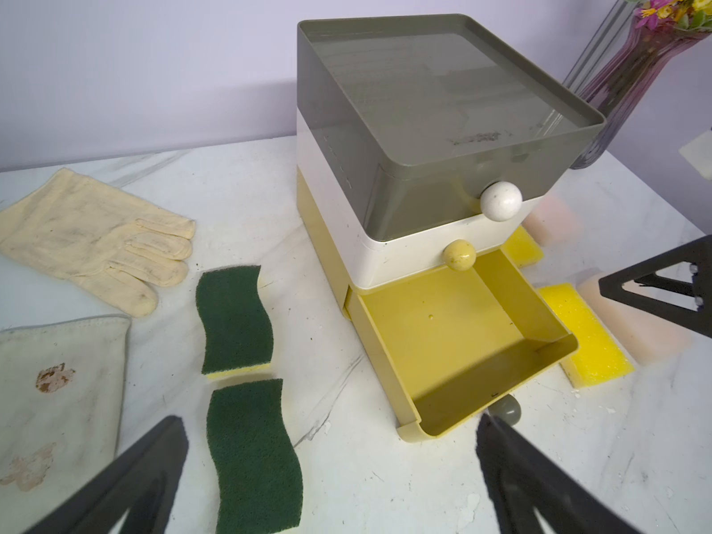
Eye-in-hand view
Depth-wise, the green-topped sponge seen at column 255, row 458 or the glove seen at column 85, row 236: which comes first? The green-topped sponge
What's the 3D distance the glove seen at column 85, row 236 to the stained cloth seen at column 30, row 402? 18.4 centimetres
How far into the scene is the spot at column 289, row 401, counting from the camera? 30.6 centimetres
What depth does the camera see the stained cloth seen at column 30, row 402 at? 25.8 centimetres
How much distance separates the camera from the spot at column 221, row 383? 30.2 centimetres
